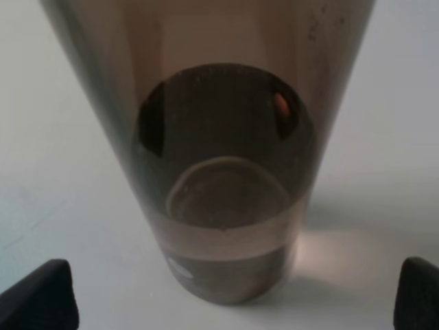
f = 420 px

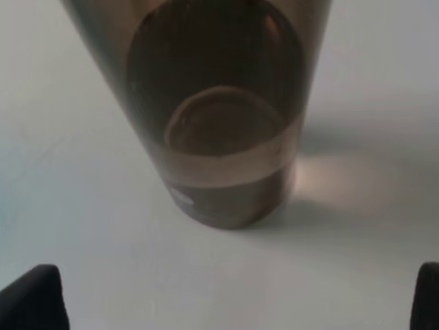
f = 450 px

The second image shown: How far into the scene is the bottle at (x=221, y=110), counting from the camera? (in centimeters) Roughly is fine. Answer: Around 13 centimetres.
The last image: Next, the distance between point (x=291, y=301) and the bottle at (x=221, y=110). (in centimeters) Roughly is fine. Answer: Around 12 centimetres.
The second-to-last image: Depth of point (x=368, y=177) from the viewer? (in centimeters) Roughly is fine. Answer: Around 24 centimetres.
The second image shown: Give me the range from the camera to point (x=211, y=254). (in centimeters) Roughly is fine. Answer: Around 22 centimetres.
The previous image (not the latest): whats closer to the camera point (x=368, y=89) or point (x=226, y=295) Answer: Point (x=226, y=295).
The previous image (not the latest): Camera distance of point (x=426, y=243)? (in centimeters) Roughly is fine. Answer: Around 22 centimetres.
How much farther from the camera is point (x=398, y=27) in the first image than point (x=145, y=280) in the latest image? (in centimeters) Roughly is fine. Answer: 8 centimetres.
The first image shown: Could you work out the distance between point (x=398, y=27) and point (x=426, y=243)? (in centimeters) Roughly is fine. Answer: Around 16 centimetres.
